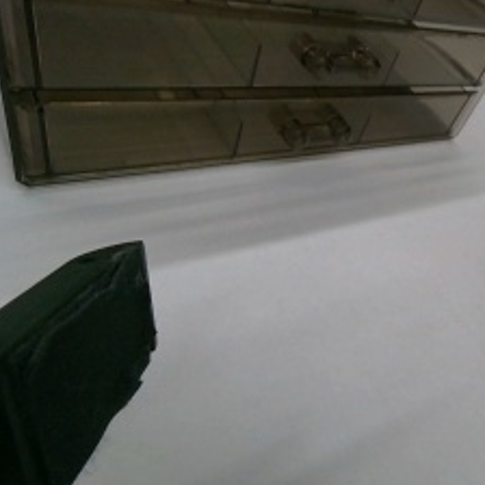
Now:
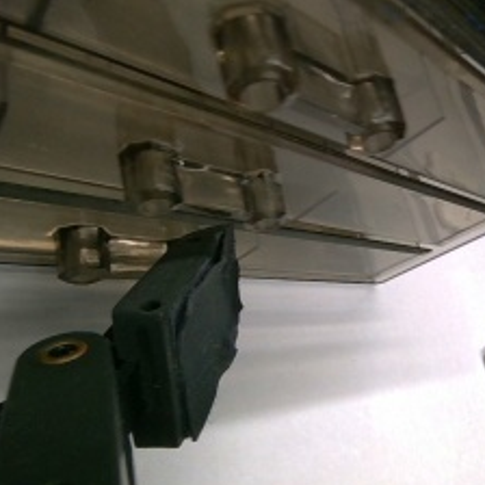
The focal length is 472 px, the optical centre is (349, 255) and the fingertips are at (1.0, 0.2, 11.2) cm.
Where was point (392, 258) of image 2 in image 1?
[451, 108]
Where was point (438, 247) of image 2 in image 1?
[479, 87]
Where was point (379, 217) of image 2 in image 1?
[414, 70]
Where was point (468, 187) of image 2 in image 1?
[469, 21]
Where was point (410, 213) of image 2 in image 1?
[436, 60]
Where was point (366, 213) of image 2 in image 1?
[401, 69]
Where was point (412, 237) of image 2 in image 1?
[453, 82]
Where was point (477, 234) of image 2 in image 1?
out of view
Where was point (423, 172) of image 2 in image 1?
[415, 17]
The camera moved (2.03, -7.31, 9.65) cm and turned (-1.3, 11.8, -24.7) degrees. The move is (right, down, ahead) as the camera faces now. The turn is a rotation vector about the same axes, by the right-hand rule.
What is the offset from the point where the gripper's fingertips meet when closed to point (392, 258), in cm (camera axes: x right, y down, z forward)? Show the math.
Match in image 1: (451, 108)
Lens distortion: small
Without the rotation = (451, 108) rotated by (1.3, -11.8, 24.7) degrees = (408, 136)
Parallax in y = 136 - 258 = -122 px
Pixels from centre = 136 - 255 = -119 px
Depth = (focal length * move down - pixels from centre * move ahead) / parallax = (472 * (-7.31) - (-119) * 9.65) / (-122) = (-3450.32 - (-1148.35)) / (-122) = -2301.97 / (-122) = 18.9 cm
Right of the camera = (x - centre x) * depth / focal length = (392 - 349) * 18.9 / 472 = 1.7 cm
Down from the camera = (y - centre y) * depth / focal length = (258 - 255) * 18.9 / 472 = 0.1 cm
From the fingertips = (right, down, depth) - fingertips = (1.7, 0.1, 18.9) - (1.0, 0.2, 11.2) = (0.7, -0.1, 7.7) cm
Is that point where the fingertips would close? no
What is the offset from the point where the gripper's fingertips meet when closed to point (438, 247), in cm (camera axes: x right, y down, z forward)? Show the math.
Match in image 1: (479, 87)
Lens distortion: small
Without the rotation = (479, 87) rotated by (1.3, -11.8, 24.7) degrees = (439, 130)
Parallax in y = 130 - 247 = -117 px
Pixels from centre = 130 - 255 = -125 px
Depth = (focal length * move down - pixels from centre * move ahead) / parallax = (472 * (-7.31) - (-125) * 9.65) / (-117) = (-3450.32 - (-1206.25)) / (-117) = -2244.07 / (-117) = 19.2 cm
Right of the camera = (x - centre x) * depth / focal length = (438 - 349) * 19.2 / 472 = 3.6 cm
Down from the camera = (y - centre y) * depth / focal length = (247 - 255) * 19.2 / 472 = -0.3 cm
From the fingertips = (right, down, depth) - fingertips = (3.6, -0.3, 19.2) - (1.0, 0.2, 11.2) = (2.6, -0.5, 8.0) cm
Is that point where the fingertips would close? no
